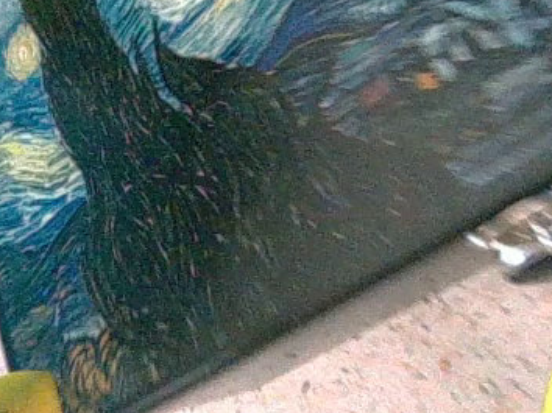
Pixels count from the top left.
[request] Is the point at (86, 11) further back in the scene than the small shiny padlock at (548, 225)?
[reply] Yes.
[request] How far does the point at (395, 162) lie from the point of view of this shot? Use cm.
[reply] Around 11.1 centimetres.
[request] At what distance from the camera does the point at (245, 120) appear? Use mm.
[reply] Around 128 millimetres.
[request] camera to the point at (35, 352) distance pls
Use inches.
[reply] Around 5.8 inches.
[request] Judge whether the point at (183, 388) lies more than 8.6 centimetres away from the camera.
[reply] Yes.
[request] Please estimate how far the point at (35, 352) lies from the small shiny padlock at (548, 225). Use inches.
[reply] Around 4.6 inches.
